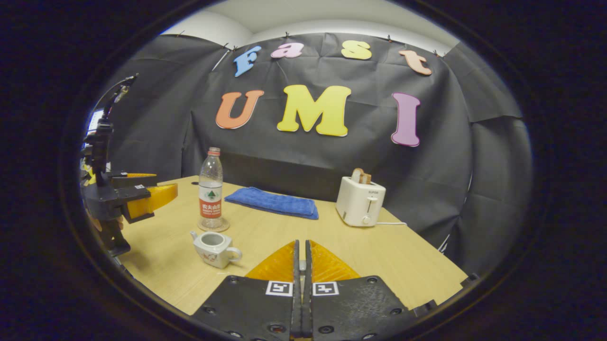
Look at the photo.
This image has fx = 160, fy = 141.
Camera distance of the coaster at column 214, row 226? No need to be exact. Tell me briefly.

0.36 meters or so.

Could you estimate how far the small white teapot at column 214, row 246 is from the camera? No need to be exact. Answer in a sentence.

Its depth is about 0.21 meters.

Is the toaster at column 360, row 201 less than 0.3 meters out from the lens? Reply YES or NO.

NO

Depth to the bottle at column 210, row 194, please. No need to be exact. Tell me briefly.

About 0.33 meters from the camera.

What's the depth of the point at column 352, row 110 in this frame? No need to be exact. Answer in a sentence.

Its depth is about 0.64 meters.

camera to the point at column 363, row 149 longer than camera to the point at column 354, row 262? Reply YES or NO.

YES

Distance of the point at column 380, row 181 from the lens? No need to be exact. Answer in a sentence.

I'd estimate 0.67 meters.

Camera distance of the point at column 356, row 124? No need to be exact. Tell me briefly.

Looks like 0.65 meters.

